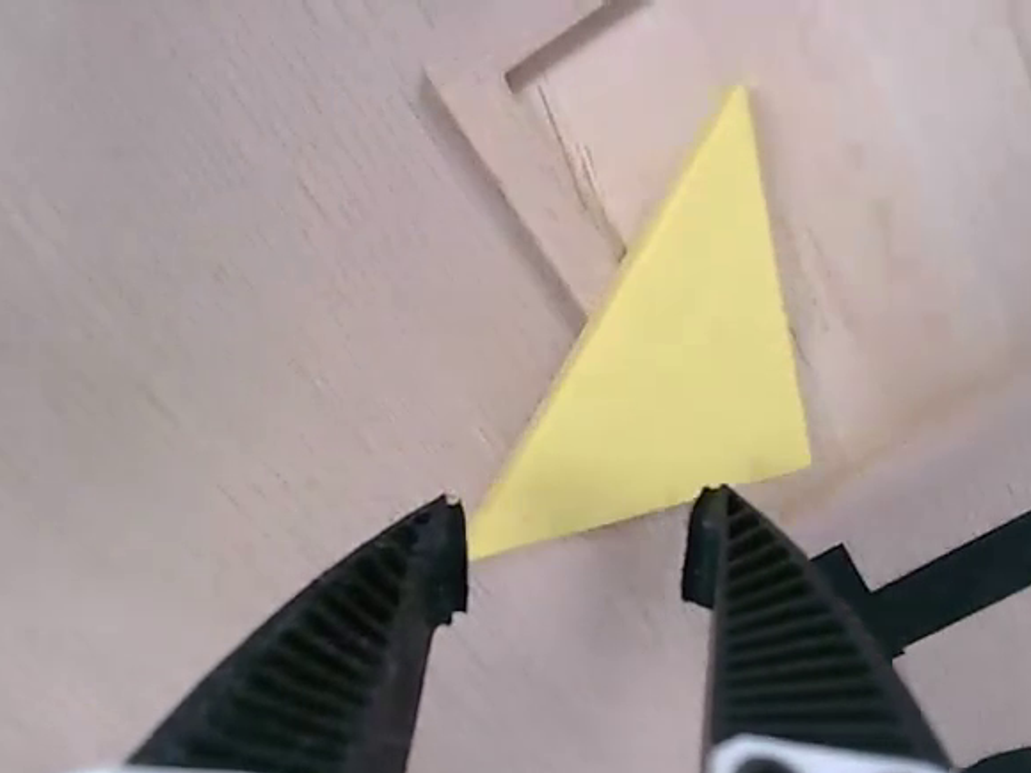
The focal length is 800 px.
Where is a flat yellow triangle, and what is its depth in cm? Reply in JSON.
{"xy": [665, 393], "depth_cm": 15.7}
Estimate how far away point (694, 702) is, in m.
0.193
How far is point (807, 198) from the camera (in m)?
0.149
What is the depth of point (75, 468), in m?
0.167
